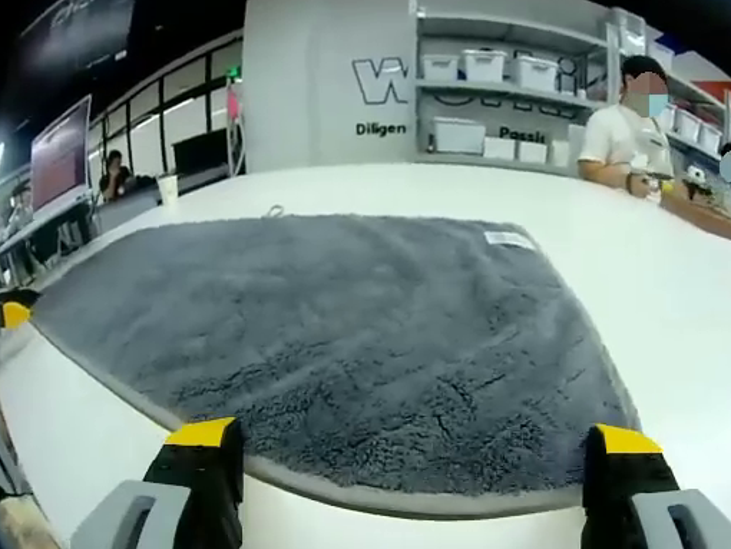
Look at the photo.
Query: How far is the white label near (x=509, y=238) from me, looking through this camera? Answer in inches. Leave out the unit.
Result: 12.1
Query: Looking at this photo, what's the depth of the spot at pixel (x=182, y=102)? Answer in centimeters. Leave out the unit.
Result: 321.7
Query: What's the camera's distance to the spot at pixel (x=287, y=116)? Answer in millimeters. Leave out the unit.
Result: 2522
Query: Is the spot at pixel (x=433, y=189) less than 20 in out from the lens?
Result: No
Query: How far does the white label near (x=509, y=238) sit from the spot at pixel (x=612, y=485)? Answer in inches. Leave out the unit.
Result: 11.5
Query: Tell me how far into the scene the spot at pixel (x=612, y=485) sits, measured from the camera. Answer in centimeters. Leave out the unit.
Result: 4.7
